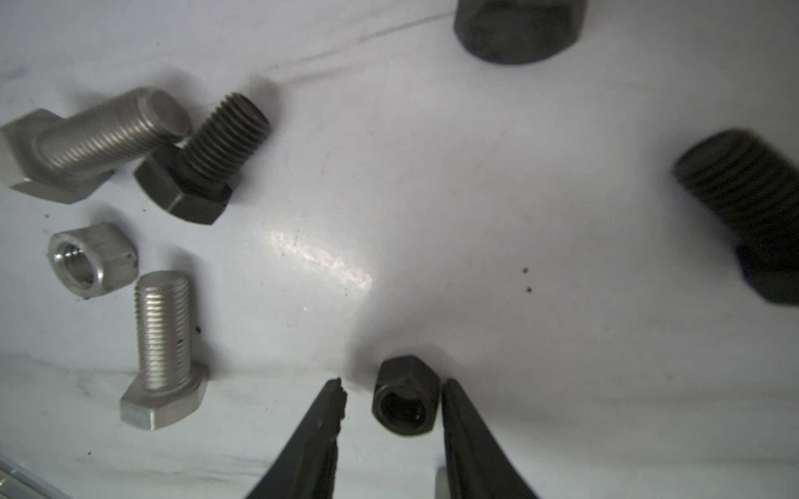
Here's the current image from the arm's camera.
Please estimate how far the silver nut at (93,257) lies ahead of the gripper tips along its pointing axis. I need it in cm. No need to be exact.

2 centimetres

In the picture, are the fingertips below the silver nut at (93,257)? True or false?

true

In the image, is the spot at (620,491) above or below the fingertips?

below

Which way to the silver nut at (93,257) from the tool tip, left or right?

left

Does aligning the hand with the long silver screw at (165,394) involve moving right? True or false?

false

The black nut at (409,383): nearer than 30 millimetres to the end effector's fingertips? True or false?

true

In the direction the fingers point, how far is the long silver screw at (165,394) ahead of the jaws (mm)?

5 millimetres

